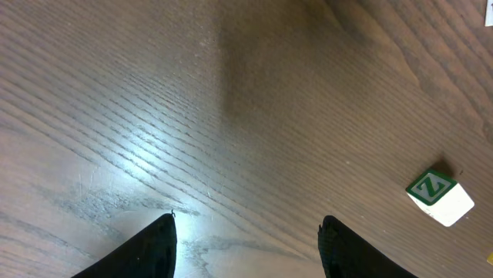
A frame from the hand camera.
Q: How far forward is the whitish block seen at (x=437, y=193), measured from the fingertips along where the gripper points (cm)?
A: In the pointing direction, the distance still to close between the jaws and the whitish block seen at (x=437, y=193) is 9.6cm.
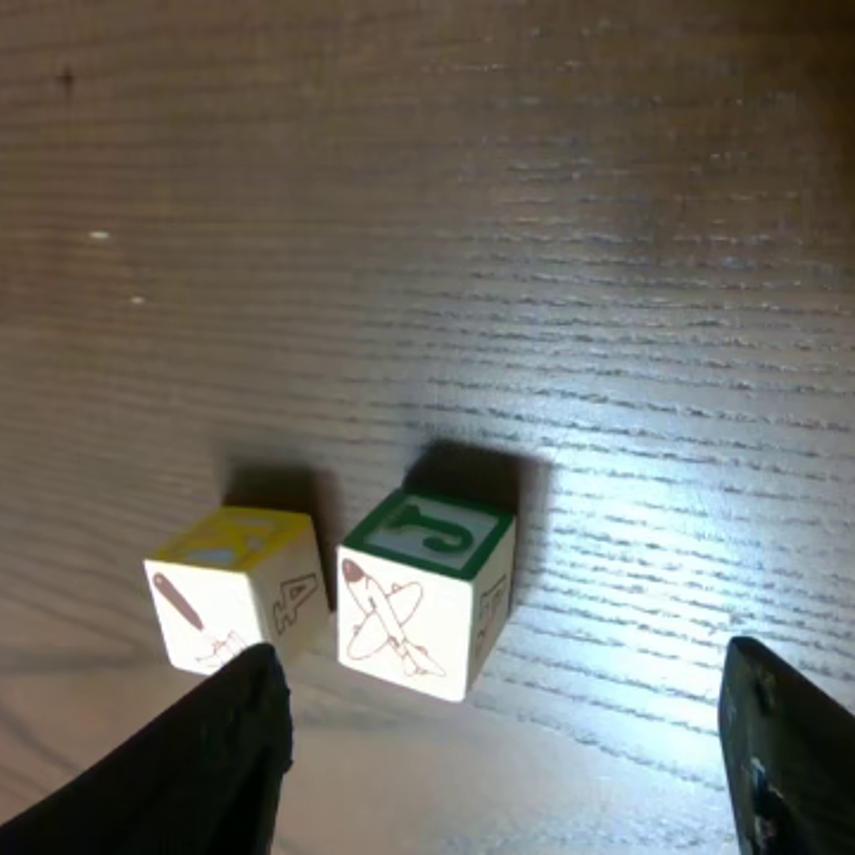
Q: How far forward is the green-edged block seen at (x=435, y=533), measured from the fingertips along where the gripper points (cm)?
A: In the pointing direction, the distance still to close between the jaws and the green-edged block seen at (x=435, y=533) is 6.6cm.
